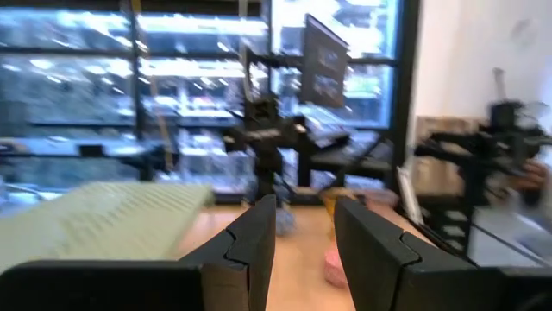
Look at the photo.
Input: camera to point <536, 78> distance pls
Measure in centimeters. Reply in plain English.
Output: From the viewpoint of this photo, point <536, 78> is 283.9 centimeters away.
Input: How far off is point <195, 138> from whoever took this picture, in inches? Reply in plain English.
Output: From the viewpoint of this photo, point <195, 138> is 134.9 inches away.
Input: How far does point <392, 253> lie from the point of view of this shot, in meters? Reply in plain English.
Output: Point <392, 253> sits 0.063 meters from the camera.
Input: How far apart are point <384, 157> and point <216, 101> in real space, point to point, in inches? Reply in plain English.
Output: distance from point <384, 157> to point <216, 101> is roughly 106.1 inches
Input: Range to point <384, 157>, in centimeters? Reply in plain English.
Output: The camera sees point <384, 157> at a depth of 103.3 centimeters.
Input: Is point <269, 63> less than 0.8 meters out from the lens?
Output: No.
